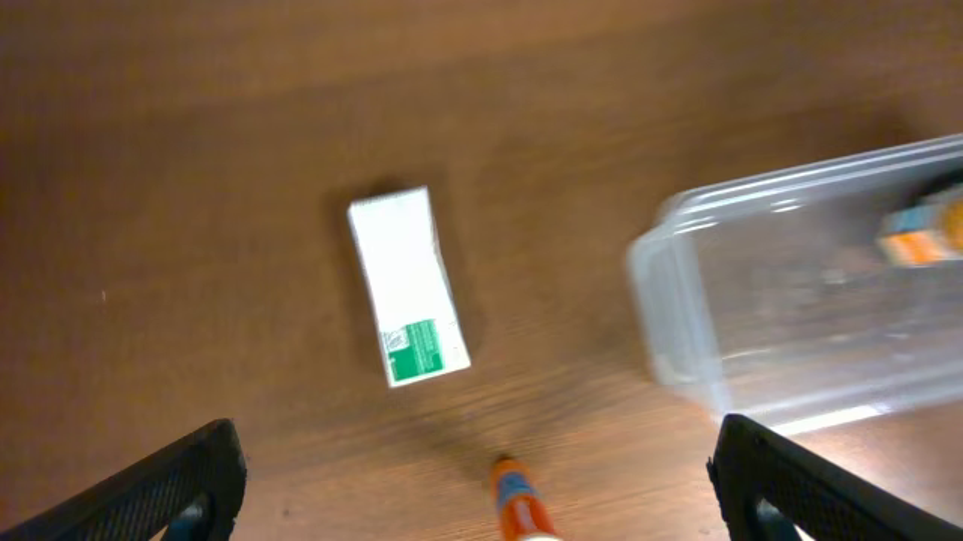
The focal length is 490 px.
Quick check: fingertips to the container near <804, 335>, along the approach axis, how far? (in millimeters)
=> 223 mm
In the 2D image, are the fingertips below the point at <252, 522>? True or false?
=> false
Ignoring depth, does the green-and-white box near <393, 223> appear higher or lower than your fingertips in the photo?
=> higher
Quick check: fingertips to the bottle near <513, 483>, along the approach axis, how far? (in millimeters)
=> 135 mm
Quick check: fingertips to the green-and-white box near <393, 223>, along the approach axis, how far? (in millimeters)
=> 226 mm
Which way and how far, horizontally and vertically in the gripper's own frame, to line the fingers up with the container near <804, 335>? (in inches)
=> 9 in to the right, 5 in down
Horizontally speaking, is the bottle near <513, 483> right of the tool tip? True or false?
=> true
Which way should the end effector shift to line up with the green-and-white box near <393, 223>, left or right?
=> left
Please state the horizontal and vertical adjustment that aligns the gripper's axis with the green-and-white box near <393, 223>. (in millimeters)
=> 57 mm to the left, 39 mm down
